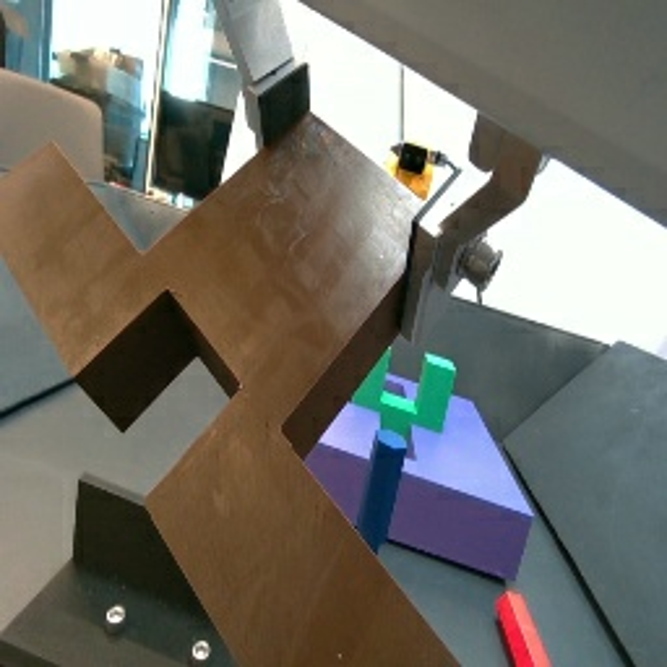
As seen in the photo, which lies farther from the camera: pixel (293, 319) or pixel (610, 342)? Pixel (610, 342).
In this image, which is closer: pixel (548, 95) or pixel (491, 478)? Pixel (548, 95).
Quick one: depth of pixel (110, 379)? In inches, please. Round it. ~5 in.
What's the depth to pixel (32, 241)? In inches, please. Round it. ~5 in.
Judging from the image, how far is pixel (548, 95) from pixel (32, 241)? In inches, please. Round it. ~6 in.
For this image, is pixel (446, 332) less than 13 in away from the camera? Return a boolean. False
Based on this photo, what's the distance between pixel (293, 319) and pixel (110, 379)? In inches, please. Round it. ~2 in.
